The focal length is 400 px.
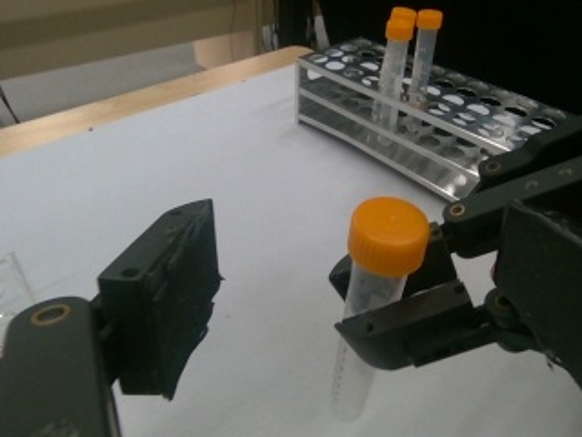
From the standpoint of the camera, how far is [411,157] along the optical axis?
0.353 metres

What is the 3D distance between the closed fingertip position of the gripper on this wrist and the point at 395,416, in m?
0.148

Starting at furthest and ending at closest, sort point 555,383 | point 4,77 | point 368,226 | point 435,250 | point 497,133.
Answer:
point 4,77
point 497,133
point 555,383
point 435,250
point 368,226

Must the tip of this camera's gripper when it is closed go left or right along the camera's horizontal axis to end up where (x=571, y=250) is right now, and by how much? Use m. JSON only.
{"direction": "right", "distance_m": 0.031}

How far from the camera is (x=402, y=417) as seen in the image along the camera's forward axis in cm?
20.7

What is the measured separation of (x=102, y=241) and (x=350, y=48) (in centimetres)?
30.7

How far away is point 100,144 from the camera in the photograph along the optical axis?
402 millimetres

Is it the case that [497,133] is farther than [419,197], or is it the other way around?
[419,197]

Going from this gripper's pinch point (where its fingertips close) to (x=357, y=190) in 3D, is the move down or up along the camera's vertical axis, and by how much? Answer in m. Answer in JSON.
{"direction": "up", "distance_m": 0.027}

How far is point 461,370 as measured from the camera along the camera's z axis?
0.226 m

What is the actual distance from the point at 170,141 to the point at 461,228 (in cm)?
34.5

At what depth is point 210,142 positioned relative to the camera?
1.339 feet

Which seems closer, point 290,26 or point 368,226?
point 368,226

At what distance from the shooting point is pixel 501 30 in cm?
96.0

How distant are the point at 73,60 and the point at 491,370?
158.2 cm

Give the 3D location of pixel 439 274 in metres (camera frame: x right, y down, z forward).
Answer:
(0.050, 0.019, 0.130)

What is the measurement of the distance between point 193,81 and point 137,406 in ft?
1.524

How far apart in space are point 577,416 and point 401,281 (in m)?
0.185

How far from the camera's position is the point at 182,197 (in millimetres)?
344

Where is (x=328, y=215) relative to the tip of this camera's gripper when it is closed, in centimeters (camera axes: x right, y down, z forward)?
(1.4, -0.4, 21.7)

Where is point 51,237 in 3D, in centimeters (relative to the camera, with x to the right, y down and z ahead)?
(-17.8, 1.4, 30.6)

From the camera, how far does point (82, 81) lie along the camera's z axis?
6.805ft

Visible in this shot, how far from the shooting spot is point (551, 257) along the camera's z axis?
0.069 m

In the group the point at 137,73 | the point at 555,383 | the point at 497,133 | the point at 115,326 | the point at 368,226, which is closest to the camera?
the point at 115,326

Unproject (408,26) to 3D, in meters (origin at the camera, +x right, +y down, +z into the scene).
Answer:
(0.091, -0.149, 0.299)

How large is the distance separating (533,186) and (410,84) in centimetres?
26.0

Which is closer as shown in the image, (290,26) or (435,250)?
(435,250)
